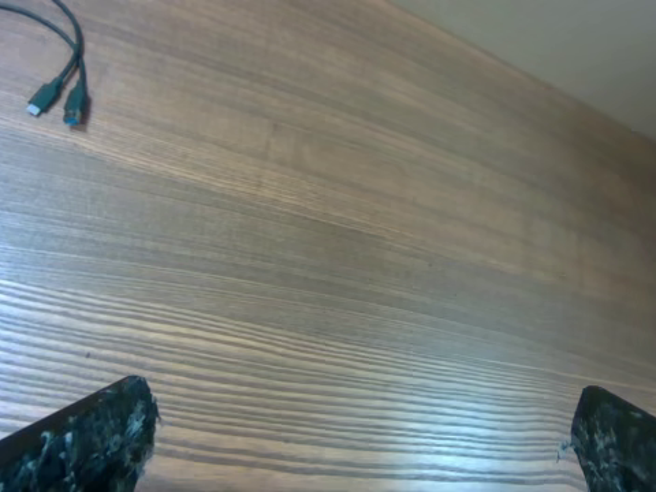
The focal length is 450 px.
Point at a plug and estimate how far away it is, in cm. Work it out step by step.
Pixel: (48, 93)
Edges: (29, 113), (61, 81)
Apparent size = √((61 - 29)² + (113 - 81)²) = 45 px
Actual size ≈ 3.9 cm
Distance from the camera = focal length · actual size / apparent size = 450 · 3.9 / 45 = 39.0 cm
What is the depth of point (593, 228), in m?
0.694
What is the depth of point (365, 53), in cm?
58.5
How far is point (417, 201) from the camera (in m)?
0.541
